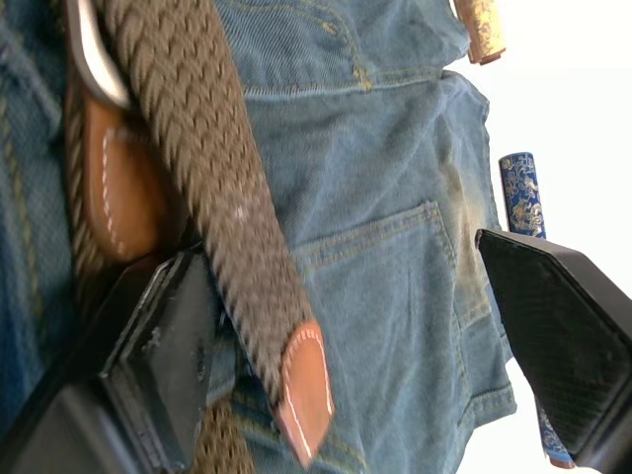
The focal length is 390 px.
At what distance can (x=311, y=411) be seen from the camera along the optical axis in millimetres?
108

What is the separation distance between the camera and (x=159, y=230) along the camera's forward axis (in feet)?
0.260

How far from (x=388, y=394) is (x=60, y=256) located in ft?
0.549

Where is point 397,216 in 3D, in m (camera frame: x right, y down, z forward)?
(0.048, -0.009, 0.230)

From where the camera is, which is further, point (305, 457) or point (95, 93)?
point (305, 457)

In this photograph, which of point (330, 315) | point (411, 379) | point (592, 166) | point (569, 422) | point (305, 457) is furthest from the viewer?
point (592, 166)

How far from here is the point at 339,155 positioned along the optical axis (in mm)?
177

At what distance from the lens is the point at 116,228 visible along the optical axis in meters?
0.072

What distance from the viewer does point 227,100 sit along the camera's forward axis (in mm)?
95

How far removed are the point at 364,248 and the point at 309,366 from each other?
0.092 m

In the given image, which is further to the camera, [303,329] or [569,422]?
[303,329]

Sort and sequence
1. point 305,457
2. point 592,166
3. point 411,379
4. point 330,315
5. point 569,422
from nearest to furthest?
point 569,422 < point 305,457 < point 330,315 < point 411,379 < point 592,166

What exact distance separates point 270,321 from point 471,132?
0.372m

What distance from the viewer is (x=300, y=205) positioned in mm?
147

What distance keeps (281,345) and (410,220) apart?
0.163 meters

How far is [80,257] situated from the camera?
0.073 metres

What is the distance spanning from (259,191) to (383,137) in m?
0.137

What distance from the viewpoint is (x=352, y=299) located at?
179 mm

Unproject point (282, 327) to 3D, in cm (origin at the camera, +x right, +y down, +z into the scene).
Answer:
(-0.9, 2.5, 10.3)

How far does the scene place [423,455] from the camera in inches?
8.39

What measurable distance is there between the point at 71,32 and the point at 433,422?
24.6 cm

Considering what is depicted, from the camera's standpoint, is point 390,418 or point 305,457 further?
point 390,418

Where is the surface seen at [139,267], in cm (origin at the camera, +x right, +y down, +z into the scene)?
(-3.1, 0.6, 6.7)
